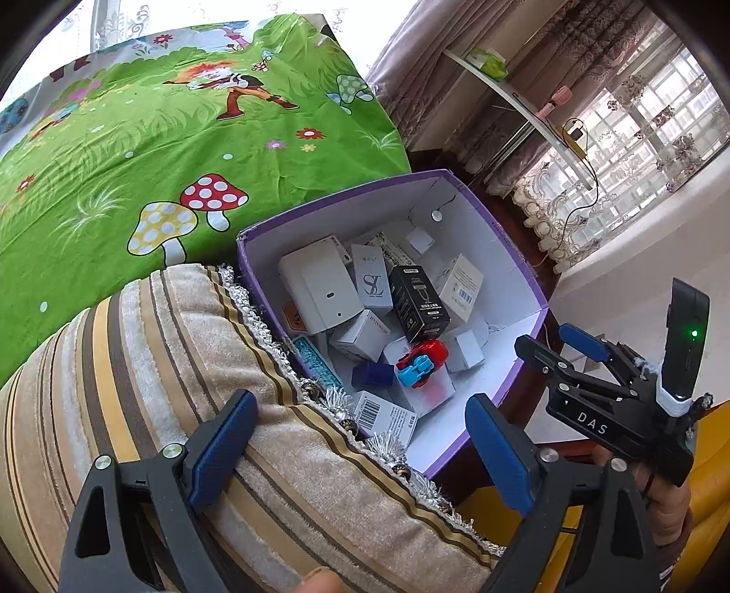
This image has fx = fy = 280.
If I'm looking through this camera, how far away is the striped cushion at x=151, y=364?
Approx. 9.4 cm.
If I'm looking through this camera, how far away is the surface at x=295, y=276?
Approx. 25.9 cm.
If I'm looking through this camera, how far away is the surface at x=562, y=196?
Approx. 115.5 cm.
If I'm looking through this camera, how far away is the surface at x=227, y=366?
Approx. 11.3 cm.
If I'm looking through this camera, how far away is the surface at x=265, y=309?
Approx. 18.6 cm.
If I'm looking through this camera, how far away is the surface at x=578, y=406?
Approx. 11.8 cm.
